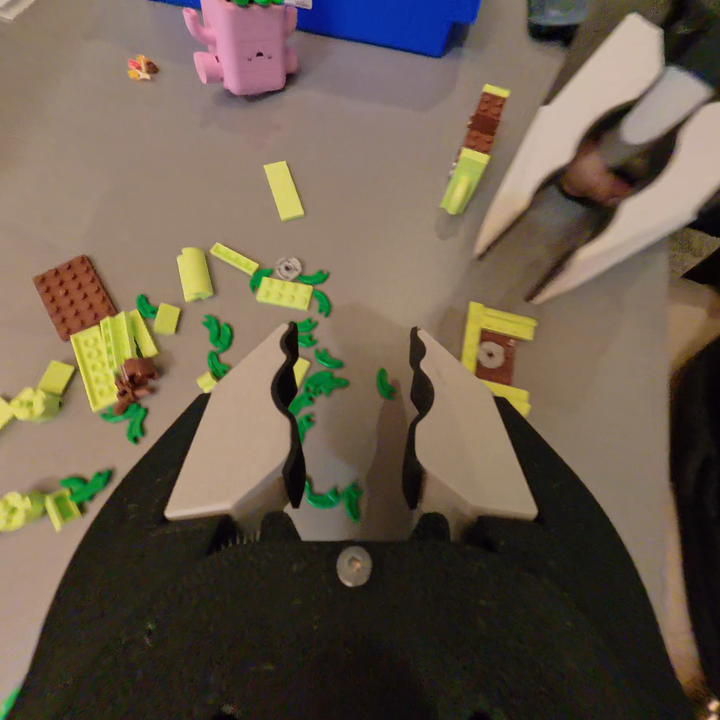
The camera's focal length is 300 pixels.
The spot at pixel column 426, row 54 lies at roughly 0.256 m from the camera.
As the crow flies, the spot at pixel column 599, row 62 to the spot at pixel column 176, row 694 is 0.217 m.
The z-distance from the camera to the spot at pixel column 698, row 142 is 0.117 m.
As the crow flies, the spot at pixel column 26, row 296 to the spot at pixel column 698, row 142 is 0.344 m.
